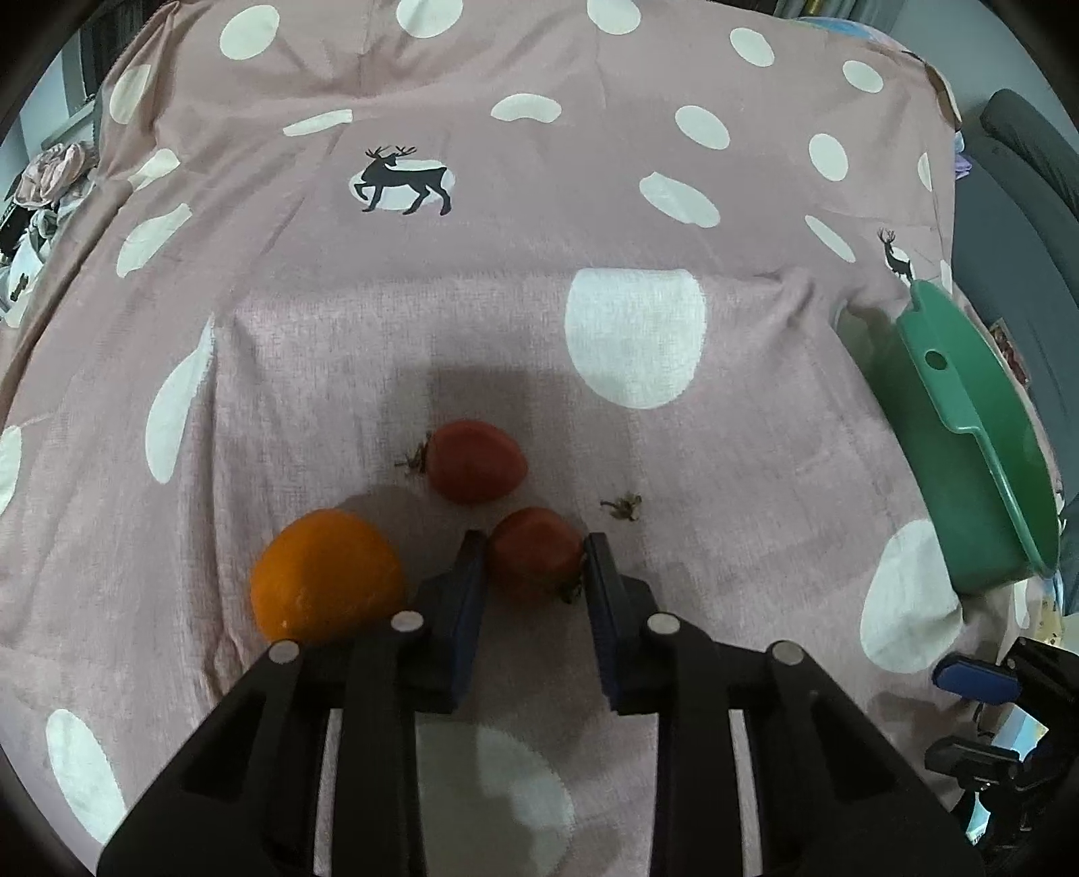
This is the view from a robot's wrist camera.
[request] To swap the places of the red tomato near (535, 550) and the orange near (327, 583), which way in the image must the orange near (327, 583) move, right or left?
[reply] right
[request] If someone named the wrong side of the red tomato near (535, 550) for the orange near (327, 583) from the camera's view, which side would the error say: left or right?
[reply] right
